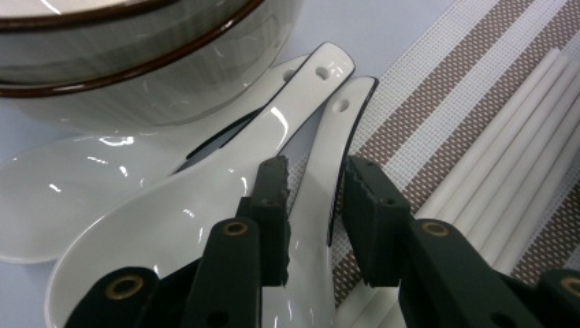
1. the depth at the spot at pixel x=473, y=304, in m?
It's 0.048 metres away.
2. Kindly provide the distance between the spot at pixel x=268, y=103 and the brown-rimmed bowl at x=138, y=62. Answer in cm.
5.5 centimetres
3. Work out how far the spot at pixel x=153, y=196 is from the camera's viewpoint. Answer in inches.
Depth: 3.4 inches.
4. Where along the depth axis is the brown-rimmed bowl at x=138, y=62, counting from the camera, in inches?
Somewhere near 2.2 inches.
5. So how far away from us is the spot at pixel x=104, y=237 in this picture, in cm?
Depth: 8.1 centimetres.
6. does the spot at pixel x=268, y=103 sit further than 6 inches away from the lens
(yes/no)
No.
